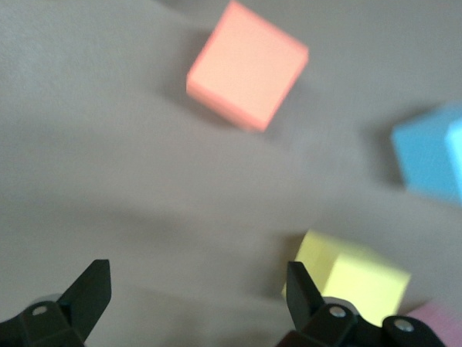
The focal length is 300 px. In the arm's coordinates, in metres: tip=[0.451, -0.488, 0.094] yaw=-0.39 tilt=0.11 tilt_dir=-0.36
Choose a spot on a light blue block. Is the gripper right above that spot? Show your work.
Light blue block: at (426, 141)
Spot straight below the gripper: (192, 226)
Offset right in the image: about 0.189 m
Offset up in the image: about 0.071 m
Image right, in the arm's axes = (cos(yaw), sin(yaw)) = (cos(-0.39), sin(-0.39)) = (0.925, -0.380)
Image up, in the arm's axes = (-sin(yaw), cos(yaw)) = (0.380, 0.925)
Move = offset right * image right + offset up * image up = 0.189 * (0.925, -0.380) + 0.071 * (0.380, 0.925) = (0.202, -0.006) m
Goal = tip + move = (0.451, -0.488) + (0.202, -0.006) = (0.653, -0.494) m
Length of the move = sqrt(0.202^2 + (-0.006)^2) = 0.202 m
Lined up (within 0.02 m)? 0.202 >= 0.02, so no
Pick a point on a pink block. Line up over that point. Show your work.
Pink block: at (249, 62)
Spot straight below the gripper: (192, 226)
Offset right in the image: about 0.038 m
Offset up in the image: about 0.125 m
Image right, in the arm's axes = (cos(yaw), sin(yaw)) = (cos(-0.39), sin(-0.39)) = (0.925, -0.380)
Image up, in the arm's axes = (-sin(yaw), cos(yaw)) = (0.380, 0.925)
Move = offset right * image right + offset up * image up = 0.038 * (0.925, -0.380) + 0.125 * (0.380, 0.925) = (0.083, 0.101) m
Goal = tip + move = (0.451, -0.488) + (0.083, 0.101) = (0.534, -0.387) m
Length of the move = sqrt(0.083^2 + 0.101^2) = 0.131 m
Lined up before moving (within 0.02 m)? 0.131 >= 0.02, so no
